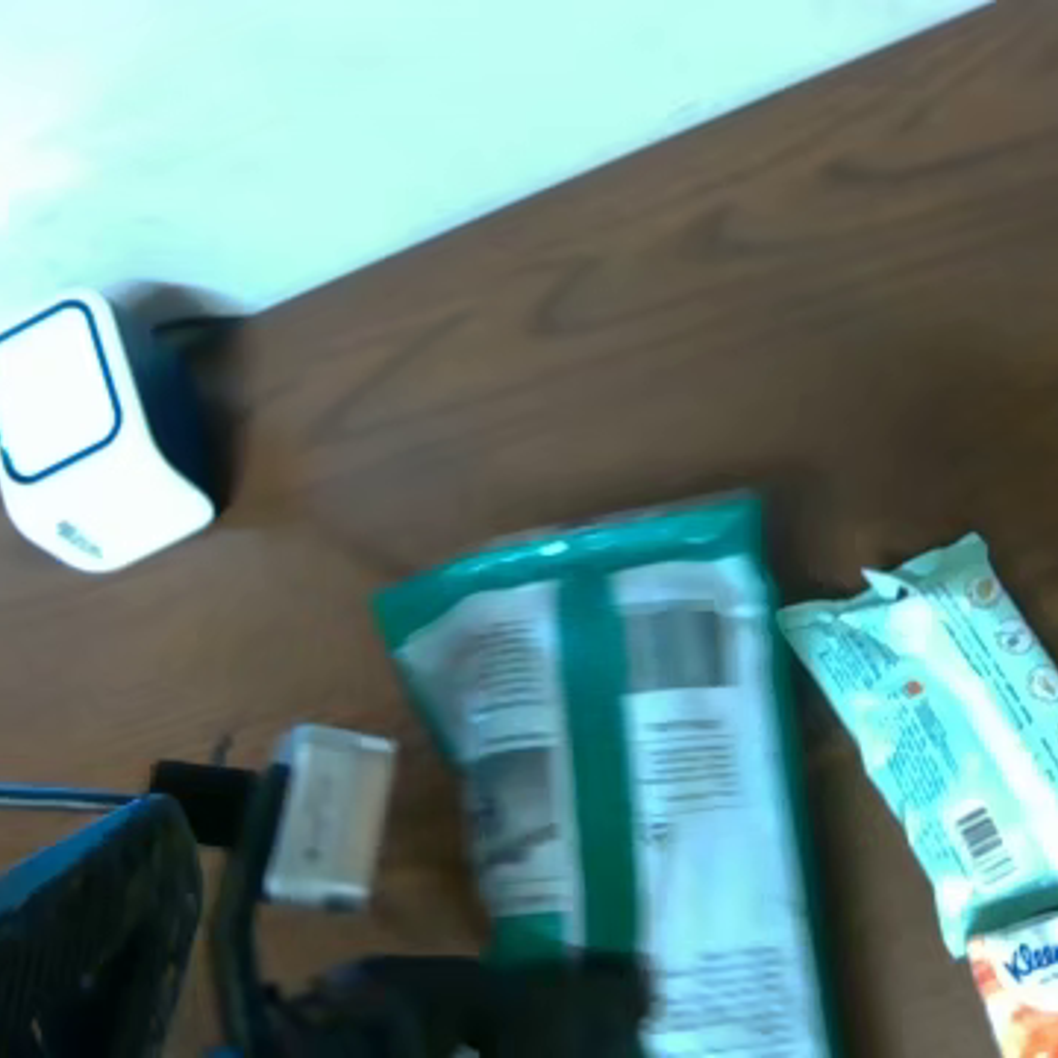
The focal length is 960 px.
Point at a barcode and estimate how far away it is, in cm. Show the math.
Location: (677, 633)
Opposite edges: (627, 651), (723, 644)
Size in pixels = √((723 - 627)² + (651 - 644)²) = 96 px
Physical size ≈ 3.7 cm
Depth = focal length × physical size / size in pixels = 960 × 3.7 / 96 = 37.0 cm
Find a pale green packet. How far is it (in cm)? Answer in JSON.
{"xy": [1024, 806], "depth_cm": 32.0}
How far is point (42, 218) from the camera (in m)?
0.496
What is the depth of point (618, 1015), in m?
0.281
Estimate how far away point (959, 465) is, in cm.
39.9
